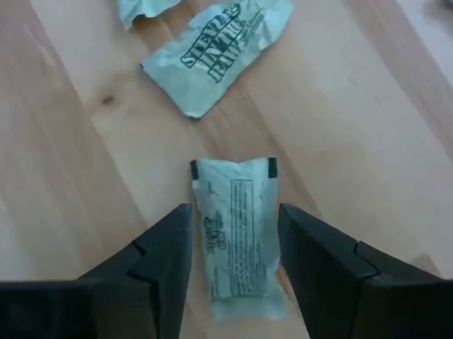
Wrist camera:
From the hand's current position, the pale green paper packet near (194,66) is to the left.
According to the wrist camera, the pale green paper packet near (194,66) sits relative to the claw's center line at 2.0in up.
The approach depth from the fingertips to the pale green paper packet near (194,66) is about 0.9in.
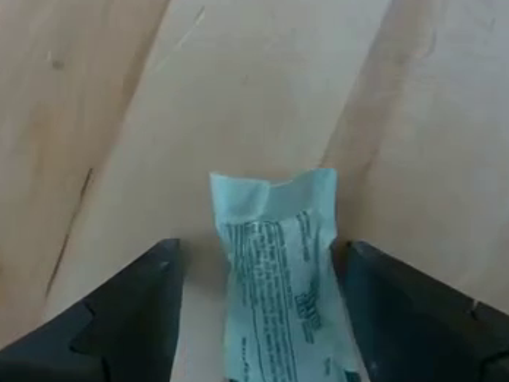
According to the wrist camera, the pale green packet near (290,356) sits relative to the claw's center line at 0.7in down.
